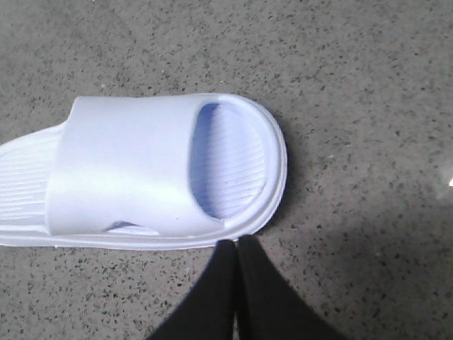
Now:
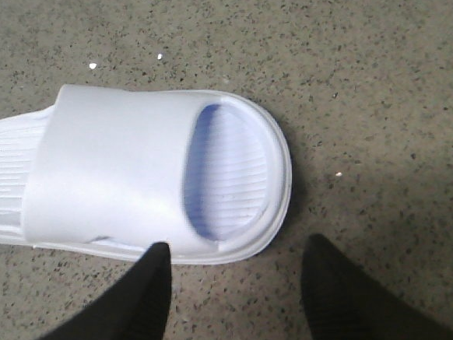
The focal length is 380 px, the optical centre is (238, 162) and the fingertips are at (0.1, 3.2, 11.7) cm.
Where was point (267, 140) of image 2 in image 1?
[263, 128]
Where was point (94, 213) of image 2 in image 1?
[111, 200]
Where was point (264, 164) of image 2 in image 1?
[261, 149]
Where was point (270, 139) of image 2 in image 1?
[265, 128]
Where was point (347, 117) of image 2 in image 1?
[335, 105]
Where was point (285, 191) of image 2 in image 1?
[281, 169]
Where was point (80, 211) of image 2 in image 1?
[98, 199]
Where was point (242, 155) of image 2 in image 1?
[241, 146]
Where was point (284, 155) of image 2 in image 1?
[278, 139]
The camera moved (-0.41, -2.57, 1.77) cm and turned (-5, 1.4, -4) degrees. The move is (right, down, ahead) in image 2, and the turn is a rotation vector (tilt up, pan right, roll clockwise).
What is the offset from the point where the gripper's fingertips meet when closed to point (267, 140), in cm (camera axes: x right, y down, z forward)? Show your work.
Same point in image 1: (263, 128)
Lens distortion: small
With the camera's turn undone = (263, 128) rotated by (5, -1.4, 4) degrees = (257, 96)
Disparity in y = 96 - 140 = -44 px
Pixels from centre = 96 - 162 = -66 px
Depth = (focal length × move down - pixels from centre × move ahead) / disparity = (380 × (-2.57) - (-66) × 1.77) / (-44) = (-976.6 - (-116.82)) / (-44) = -859.78 / (-44) = 19.5 cm
Right of the camera = (x - centre x) × depth / focal length = (267 - 238) × 19.5 / 380 = 1.5 cm
Down from the camera = (y - centre y) × depth / focal length = (140 - 162) × 19.5 / 380 = -1.1 cm
From the fingertips = (right, down, depth) - fingertips = (1.5, -1.1, 19.5) - (0.1, 3.2, 11.7) = (1.4, -4.3, 7.8) cm
Would the fingertips close on that exact spot? no
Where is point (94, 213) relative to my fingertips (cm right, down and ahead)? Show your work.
Same point in image 1: (111, 200)
Lens distortion: small
With the camera's turn undone = (111, 200) rotated by (5, -1.4, 4) degrees = (100, 158)
Disparity in y = 158 - 213 = -55 px
Pixels from centre = 158 - 162 = -4 px
Depth = (focal length × move down - pixels from centre × move ahead) / disparity = (380 × (-2.57) - (-4) × 1.77) / (-55) = (-976.6 - (-7.08)) / (-55) = -969.52 / (-55) = 17.6 cm
Right of the camera = (x - centre x) × depth / focal length = (94 - 238) × 17.6 / 380 = -6.7 cm
Down from the camera = (y - centre y) × depth / focal length = (213 - 162) × 17.6 / 380 = 2.4 cm
From the fingertips = (right, down, depth) - fingertips = (-6.7, 2.4, 17.6) - (0.1, 3.2, 11.7) = (-6.8, -0.8, 5.9) cm
Would the fingertips close on that exact spot? no
